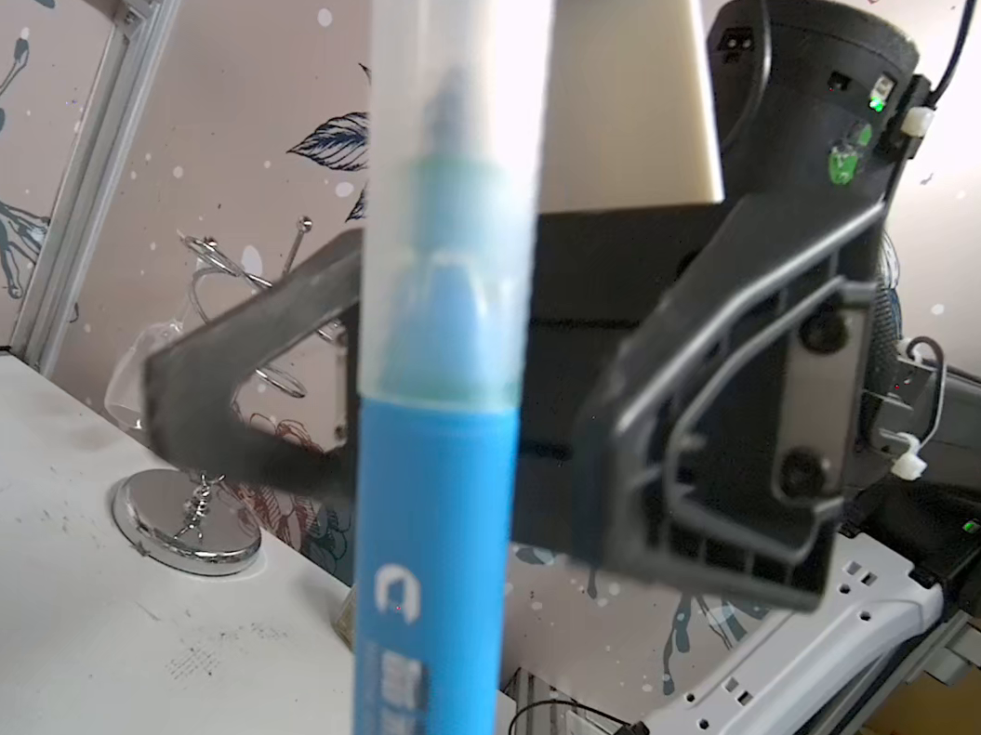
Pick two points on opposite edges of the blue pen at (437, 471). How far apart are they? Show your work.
Real span ≈ 1.3 cm
Edge pixels: (359, 468), (513, 474)
Span in pixels = √((513 − 359)² + (474 − 468)²) = 154 px
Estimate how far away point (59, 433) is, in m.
0.663
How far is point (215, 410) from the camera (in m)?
0.099
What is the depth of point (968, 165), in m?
0.569
